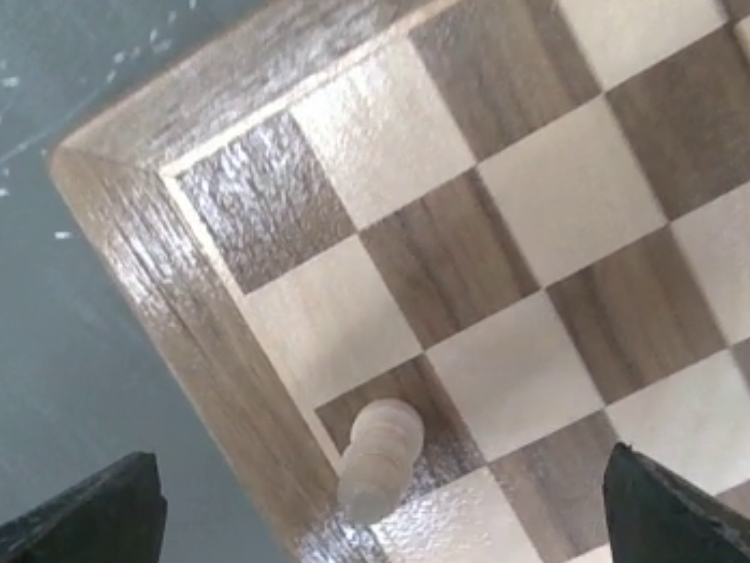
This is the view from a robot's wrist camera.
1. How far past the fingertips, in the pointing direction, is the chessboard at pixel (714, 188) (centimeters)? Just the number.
6.0
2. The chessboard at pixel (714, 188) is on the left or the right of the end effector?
right
